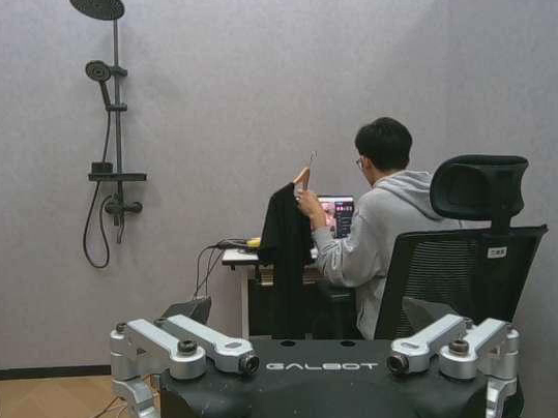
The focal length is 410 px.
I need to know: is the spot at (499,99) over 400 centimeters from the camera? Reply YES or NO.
NO

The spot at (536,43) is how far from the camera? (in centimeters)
It's about 154.7 centimeters away.

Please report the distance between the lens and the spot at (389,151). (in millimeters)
1374 millimeters.

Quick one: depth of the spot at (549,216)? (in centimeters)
It's 149.3 centimeters away.

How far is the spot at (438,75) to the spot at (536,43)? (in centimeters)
~71.0 centimeters

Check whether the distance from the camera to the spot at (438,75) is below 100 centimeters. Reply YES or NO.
NO

